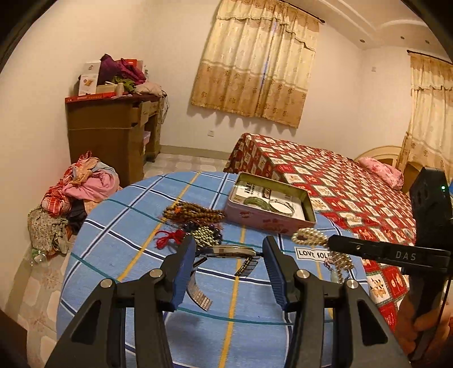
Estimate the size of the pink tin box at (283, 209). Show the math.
Actual size: about 21.7 cm
Opposite edges: (229, 194), (315, 218)
Size in the image = sqrt((315 - 229)^2 + (218 - 194)^2) = 89 px
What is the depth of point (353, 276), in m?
0.255
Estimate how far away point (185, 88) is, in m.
1.816
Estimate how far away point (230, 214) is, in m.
0.361
